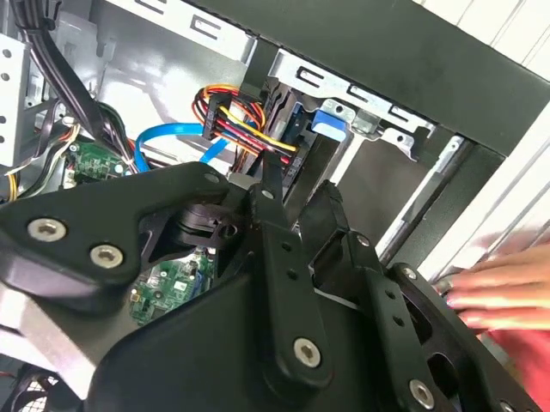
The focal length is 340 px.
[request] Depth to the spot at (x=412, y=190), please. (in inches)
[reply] roughly 7.3 inches
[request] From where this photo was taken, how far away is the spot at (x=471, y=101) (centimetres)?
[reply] roughly 15.1 centimetres
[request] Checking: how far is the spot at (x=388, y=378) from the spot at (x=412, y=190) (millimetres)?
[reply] roughly 137 millimetres
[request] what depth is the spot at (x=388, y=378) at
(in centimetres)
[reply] roughly 6.7 centimetres
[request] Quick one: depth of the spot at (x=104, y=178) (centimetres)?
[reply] roughly 32.7 centimetres
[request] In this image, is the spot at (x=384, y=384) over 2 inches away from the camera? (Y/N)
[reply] Y
